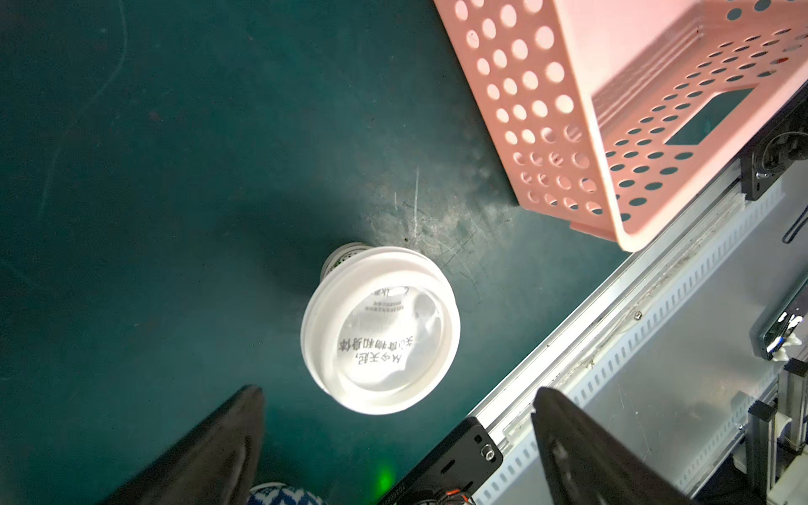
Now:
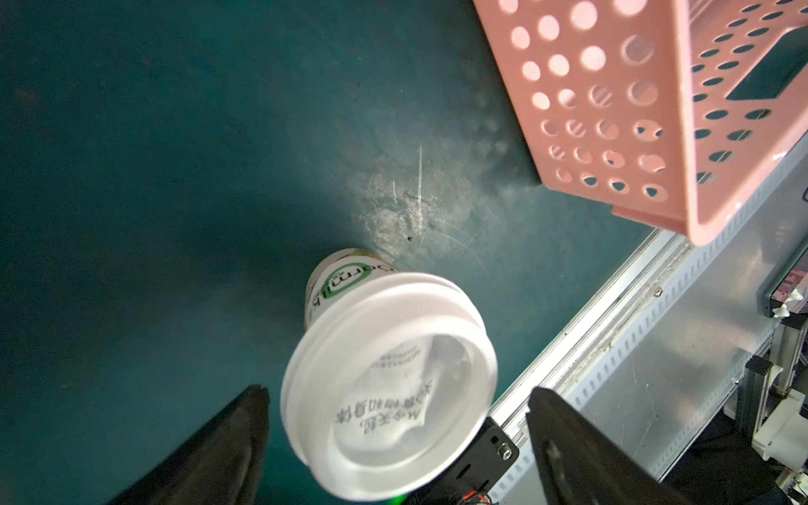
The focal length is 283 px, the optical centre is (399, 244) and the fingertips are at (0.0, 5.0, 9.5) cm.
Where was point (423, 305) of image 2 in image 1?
[406, 265]
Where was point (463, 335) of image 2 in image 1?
[434, 291]
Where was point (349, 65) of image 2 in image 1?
[367, 105]
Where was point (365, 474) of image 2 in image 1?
[358, 396]
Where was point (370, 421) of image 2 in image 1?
[364, 356]
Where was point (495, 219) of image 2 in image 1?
[479, 231]
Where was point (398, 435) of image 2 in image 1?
[385, 375]
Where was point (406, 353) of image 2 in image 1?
[392, 304]
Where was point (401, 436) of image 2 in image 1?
[387, 376]
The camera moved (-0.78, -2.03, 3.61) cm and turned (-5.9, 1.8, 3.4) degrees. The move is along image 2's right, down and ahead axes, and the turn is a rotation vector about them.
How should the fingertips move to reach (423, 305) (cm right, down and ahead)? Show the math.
Same point in image 1: (406, 265)
Lens distortion: small
With the camera's turn undone = (406, 265) rotated by (5.9, -1.8, -3.4) degrees = (397, 236)
Parallax in y = 236 - 305 = -69 px
Pixels from centre = 236 - 244 = -8 px
Depth = (focal length * move down - pixels from centre * move ahead) / parallax = (283 * (-2.03) - (-8) * 3.61) / (-69) = (-574.49 - (-28.88)) / (-69) = -545.61 / (-69) = 7.9 cm
Right of the camera = (x - centre x) * depth / focal length = (423 - 399) * 7.9 / 283 = 0.7 cm
Down from the camera = (y - centre y) * depth / focal length = (305 - 244) * 7.9 / 283 = 1.7 cm
From the fingertips = (right, down, depth) - fingertips = (0.7, 1.7, 7.9) - (0.0, 5.0, 9.5) = (0.7, -3.3, -1.6) cm
Between the fingers? no
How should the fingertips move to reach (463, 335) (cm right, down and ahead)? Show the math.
Same point in image 1: (434, 291)
Lens distortion: small
With the camera's turn undone = (434, 291) rotated by (5.9, -1.8, -3.4) degrees = (426, 260)
Parallax in y = 260 - 335 = -75 px
Pixels from centre = 260 - 244 = 16 px
Depth = (focal length * move down - pixels from centre * move ahead) / parallax = (283 * (-2.03) - 16 * 3.61) / (-75) = (-574.49 - 57.76) / (-75) = -632.25 / (-75) = 8.4 cm
Right of the camera ≈ 1.9 cm
Down from the camera ≈ 2.5 cm
From the fingertips = (right, down, depth) - fingertips = (1.9, 2.5, 8.4) - (0.0, 5.0, 9.5) = (1.9, -2.5, -1.1) cm
Between the fingers? no
